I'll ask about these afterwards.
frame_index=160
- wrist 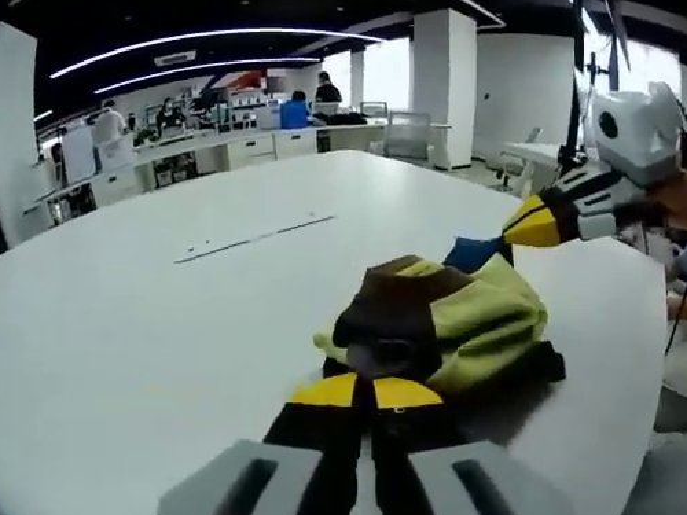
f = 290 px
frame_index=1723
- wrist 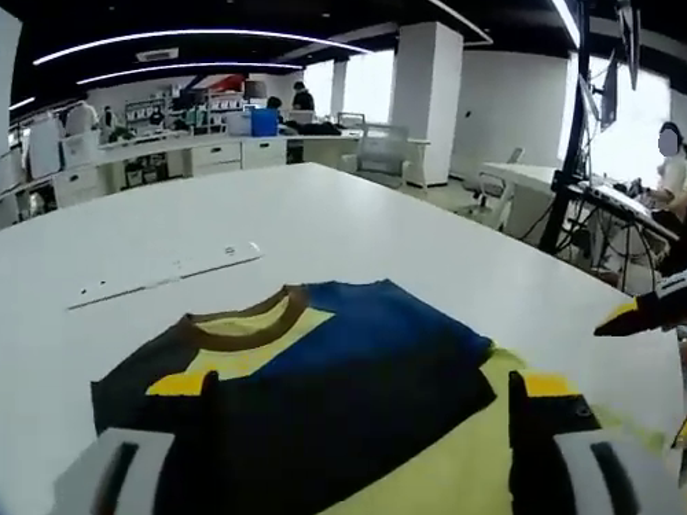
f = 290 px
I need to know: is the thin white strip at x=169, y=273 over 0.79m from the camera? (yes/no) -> No.
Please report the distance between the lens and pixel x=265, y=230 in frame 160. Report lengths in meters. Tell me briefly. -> That's 0.49m.
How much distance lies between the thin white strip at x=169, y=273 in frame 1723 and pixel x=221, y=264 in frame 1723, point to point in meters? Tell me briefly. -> Estimated: 0.07m.
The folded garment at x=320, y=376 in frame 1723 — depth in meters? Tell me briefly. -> Maybe 0.22m.
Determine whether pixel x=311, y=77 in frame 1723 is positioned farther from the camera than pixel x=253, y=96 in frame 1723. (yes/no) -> Yes.
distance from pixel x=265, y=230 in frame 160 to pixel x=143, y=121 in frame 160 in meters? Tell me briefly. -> Roughly 6.23m.
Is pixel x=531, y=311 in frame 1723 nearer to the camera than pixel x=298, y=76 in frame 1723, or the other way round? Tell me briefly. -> Pixel x=531, y=311 in frame 1723 sits closer.
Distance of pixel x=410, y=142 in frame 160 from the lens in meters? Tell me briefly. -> It's roughly 2.69m from the lens.
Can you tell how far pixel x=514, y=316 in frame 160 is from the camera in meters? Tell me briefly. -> About 0.16m.
